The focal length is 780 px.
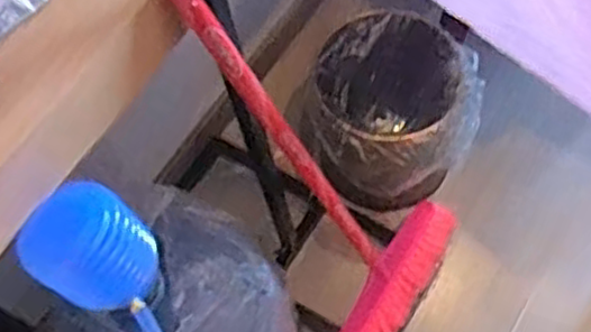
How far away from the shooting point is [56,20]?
63.4cm

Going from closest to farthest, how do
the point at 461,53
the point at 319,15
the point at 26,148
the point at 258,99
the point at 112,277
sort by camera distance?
the point at 26,148 → the point at 112,277 → the point at 258,99 → the point at 461,53 → the point at 319,15

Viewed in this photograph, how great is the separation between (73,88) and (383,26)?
1.954ft

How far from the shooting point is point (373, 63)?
1141 mm

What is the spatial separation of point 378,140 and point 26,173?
533 millimetres

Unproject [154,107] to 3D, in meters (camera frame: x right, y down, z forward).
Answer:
(-0.193, -0.082, 1.131)

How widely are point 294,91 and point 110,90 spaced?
730 mm

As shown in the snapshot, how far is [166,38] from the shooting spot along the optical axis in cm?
70.2

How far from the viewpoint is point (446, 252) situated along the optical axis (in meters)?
1.20

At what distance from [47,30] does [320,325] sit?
2.099 feet

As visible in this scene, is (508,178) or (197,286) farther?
(508,178)

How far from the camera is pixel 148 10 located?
0.66 m

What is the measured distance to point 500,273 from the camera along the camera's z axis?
119.0 cm

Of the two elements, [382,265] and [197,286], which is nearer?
[197,286]

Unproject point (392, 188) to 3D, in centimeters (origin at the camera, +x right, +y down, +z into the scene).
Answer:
(13.5, 3.2, 106.9)

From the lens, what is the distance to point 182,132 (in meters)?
1.21

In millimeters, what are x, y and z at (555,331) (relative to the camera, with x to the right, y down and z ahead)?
(400, 256, 1151)

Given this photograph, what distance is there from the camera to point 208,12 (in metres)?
0.69

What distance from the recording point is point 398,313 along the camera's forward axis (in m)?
1.14

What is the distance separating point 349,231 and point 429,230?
0.18 meters

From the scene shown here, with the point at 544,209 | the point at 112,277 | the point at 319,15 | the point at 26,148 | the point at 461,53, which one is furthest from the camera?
the point at 319,15

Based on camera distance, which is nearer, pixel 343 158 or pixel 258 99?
pixel 258 99

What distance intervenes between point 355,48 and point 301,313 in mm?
390
